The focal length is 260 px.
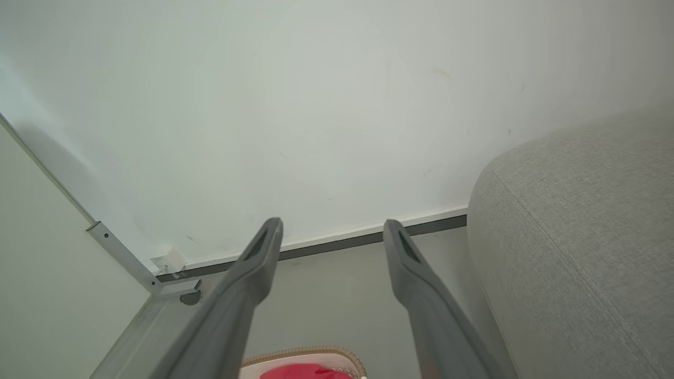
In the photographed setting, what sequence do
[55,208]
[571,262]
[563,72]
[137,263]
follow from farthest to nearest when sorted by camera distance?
[137,263] > [55,208] > [563,72] > [571,262]

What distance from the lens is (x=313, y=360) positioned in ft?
1.47

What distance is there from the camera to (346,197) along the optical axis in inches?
29.13

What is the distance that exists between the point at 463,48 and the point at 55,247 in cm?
110.1

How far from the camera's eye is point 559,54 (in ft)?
1.60

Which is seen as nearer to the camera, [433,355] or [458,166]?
[433,355]

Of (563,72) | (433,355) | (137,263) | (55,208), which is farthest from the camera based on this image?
(137,263)

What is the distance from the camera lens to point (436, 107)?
576mm

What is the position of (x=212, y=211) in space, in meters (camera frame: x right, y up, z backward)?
(-0.398, -0.006, -0.829)

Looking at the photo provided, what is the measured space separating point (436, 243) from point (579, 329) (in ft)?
1.76

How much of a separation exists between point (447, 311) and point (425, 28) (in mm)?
593

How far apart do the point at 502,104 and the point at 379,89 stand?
0.890 ft

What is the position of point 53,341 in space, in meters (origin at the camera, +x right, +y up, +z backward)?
(-0.704, -0.330, -0.593)

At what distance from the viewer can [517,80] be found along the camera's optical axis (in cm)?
52.5

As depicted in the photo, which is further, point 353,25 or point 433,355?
point 353,25

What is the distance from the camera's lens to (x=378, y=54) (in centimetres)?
53.1

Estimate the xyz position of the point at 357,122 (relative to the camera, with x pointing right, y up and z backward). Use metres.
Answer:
(0.052, 0.209, -0.617)

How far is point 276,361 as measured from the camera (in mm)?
462

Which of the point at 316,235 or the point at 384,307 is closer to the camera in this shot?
the point at 384,307

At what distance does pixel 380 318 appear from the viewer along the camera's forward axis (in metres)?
0.61

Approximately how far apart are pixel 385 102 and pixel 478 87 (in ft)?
0.65

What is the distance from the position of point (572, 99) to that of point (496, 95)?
165 millimetres

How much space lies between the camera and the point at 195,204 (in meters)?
0.82
